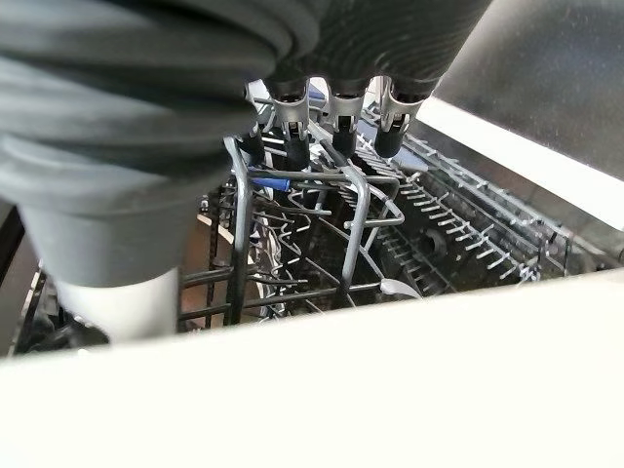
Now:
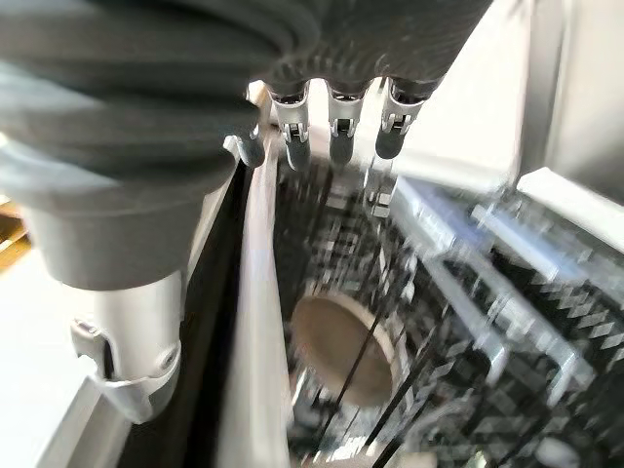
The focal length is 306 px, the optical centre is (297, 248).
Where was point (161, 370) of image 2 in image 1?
moved
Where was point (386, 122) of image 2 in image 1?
on the gripper
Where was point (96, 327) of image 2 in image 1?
on the gripper
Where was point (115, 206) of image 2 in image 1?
on the gripper
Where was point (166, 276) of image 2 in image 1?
on the gripper
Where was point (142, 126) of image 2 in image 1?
on the gripper
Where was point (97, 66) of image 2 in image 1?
on the gripper
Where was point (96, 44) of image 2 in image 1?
on the gripper
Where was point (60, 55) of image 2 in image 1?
on the gripper
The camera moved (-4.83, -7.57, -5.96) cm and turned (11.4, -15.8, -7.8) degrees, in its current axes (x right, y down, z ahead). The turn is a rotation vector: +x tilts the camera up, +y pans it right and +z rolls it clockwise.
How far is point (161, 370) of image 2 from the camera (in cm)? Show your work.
Match in image 1: it moved, so can't triangulate
Depth by eye ≈ 9.4 cm
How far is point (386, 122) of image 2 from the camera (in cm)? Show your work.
Match in image 1: it moves with the camera, so can't triangulate
Depth by eye ≈ 14.8 cm
